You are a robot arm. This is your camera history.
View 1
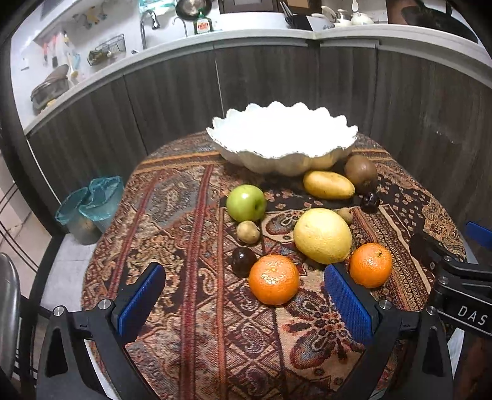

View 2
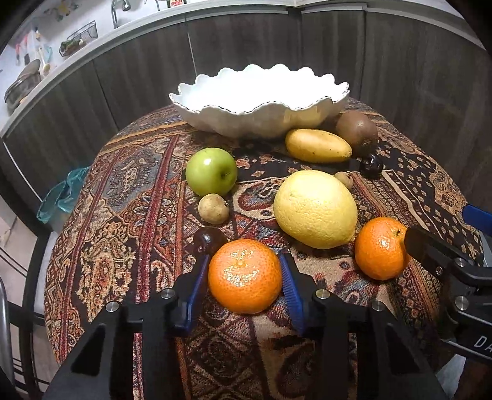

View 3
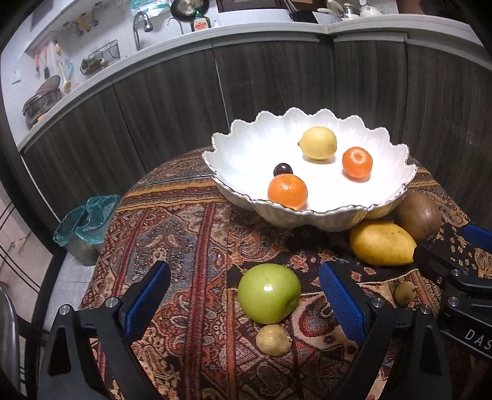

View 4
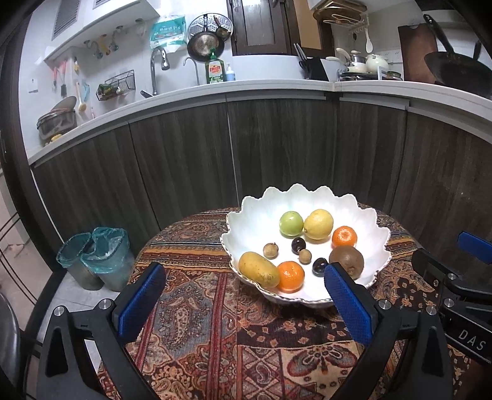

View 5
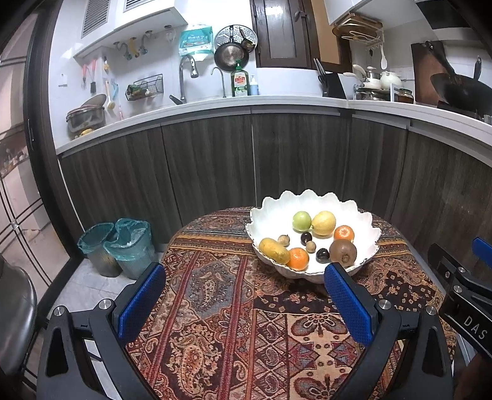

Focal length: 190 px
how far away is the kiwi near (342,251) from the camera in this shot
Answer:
308 mm.
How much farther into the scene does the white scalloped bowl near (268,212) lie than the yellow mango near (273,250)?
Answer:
159 mm.
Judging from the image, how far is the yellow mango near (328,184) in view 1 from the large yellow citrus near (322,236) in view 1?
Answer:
106 mm.
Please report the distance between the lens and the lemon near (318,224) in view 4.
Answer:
326 mm.
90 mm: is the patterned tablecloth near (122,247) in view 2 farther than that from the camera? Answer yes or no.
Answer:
Yes.
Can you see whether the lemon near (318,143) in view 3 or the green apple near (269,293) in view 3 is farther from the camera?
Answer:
The lemon.
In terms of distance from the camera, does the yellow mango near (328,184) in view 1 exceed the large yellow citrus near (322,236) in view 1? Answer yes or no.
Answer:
Yes.
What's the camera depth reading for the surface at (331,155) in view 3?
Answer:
275 mm.
